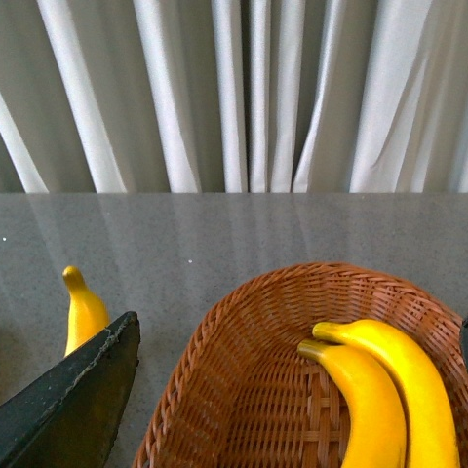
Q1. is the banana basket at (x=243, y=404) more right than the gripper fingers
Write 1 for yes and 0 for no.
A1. 0

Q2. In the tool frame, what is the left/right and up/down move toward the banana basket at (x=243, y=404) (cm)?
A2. Left 3.0 centimetres / down 21.6 centimetres.

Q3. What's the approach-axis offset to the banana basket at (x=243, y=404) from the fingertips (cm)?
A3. 13.8 centimetres.

